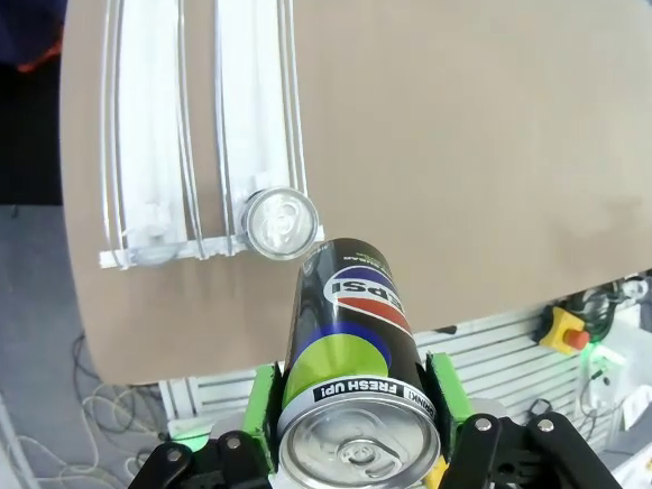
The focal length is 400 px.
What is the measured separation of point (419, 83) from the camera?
0.472 meters

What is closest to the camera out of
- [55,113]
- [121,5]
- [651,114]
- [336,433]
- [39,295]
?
[336,433]

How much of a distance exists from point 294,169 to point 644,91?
71.5 cm

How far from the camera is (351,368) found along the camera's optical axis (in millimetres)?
119

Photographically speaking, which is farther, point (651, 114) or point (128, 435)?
point (128, 435)

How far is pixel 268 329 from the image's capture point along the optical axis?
451 millimetres

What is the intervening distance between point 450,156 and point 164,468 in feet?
1.568

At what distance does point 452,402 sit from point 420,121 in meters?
0.423

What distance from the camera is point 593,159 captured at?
21.89 inches

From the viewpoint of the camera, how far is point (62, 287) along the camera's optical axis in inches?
46.55

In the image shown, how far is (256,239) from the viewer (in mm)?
295

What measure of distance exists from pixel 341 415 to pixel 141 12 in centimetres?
46.6

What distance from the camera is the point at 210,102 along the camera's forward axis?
411mm

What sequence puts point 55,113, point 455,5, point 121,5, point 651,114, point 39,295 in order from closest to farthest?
point 121,5 < point 455,5 < point 651,114 < point 55,113 < point 39,295

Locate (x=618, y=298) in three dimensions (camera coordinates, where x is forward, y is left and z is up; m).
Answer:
(0.750, -0.665, -0.116)

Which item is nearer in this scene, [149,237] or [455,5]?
[149,237]

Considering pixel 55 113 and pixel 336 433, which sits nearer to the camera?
pixel 336 433

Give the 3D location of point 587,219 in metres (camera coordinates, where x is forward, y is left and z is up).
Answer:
(0.561, -0.420, 0.046)

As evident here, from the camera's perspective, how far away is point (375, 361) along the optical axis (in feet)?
0.402

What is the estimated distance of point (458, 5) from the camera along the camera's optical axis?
0.475 metres

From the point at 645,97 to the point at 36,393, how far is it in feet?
6.514

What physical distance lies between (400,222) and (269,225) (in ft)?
0.736

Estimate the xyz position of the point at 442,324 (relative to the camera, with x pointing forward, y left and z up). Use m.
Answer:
(0.507, -0.152, -0.104)
